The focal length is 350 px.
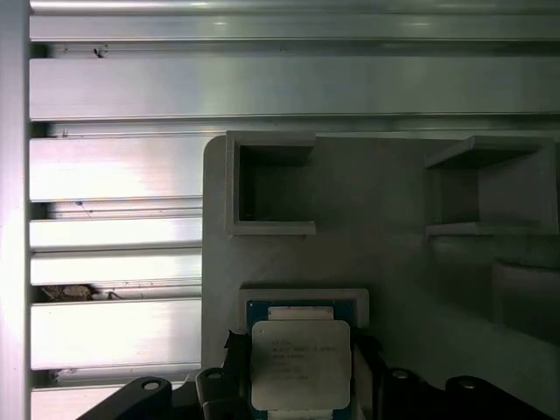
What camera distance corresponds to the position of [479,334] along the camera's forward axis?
0.167 metres

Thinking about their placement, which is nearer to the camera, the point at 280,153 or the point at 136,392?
the point at 136,392

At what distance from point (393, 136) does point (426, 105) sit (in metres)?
0.024

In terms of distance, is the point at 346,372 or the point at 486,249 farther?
the point at 486,249

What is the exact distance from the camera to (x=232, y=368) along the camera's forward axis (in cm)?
11.9

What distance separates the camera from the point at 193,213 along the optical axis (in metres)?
0.170

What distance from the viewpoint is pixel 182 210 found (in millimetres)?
170

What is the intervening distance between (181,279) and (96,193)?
5.9 cm

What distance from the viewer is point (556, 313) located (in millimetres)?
136

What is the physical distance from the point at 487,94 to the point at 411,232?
0.280ft

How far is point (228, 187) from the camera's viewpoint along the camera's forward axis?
0.412ft

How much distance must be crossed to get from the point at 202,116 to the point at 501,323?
0.178 meters

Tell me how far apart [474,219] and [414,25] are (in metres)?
0.105

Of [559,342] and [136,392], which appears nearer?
[136,392]

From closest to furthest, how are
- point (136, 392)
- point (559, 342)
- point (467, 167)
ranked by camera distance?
point (136, 392)
point (559, 342)
point (467, 167)

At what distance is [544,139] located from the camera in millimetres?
133

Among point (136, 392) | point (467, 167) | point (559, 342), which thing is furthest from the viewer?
point (467, 167)

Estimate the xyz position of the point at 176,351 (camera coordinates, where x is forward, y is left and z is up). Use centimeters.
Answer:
(16.6, 4.9, -6.6)

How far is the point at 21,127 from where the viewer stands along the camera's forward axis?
0.551ft

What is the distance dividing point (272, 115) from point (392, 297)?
107 millimetres

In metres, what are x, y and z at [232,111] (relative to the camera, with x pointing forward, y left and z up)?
(0.173, 0.023, 0.052)

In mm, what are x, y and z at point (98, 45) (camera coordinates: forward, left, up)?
(173, 91, 86)

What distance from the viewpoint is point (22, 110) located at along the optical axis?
16.8 centimetres
